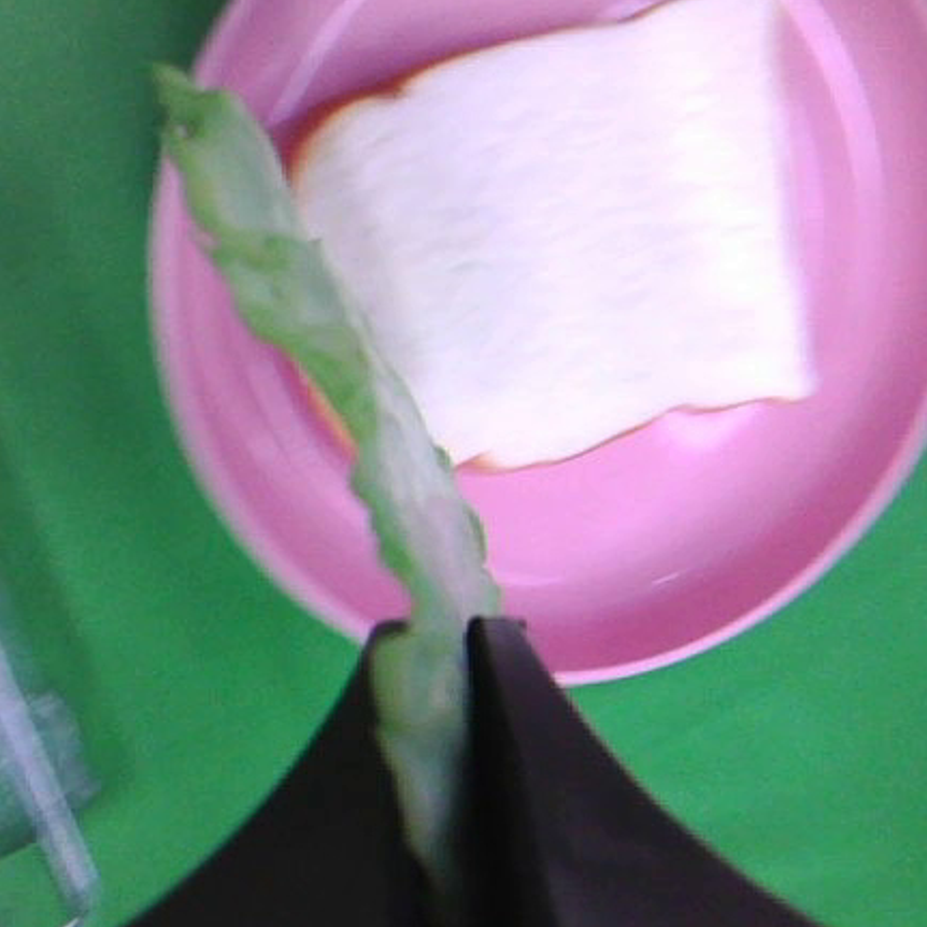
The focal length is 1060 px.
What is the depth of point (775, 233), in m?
0.294
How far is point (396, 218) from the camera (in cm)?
25.9
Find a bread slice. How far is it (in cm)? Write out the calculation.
Position in the image: (547, 218)
Edge pixels: (521, 42), (620, 432)
Apparent size = √((620 - 521)² + (432 - 42)²) = 402 px
Physical size ≈ 10.4 cm
Distance = focal length · physical size / apparent size = 1060 · 10.4 / 402 = 27.4 cm
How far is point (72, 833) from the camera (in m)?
0.279
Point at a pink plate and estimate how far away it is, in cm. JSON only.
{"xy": [639, 551], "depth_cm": 30.2}
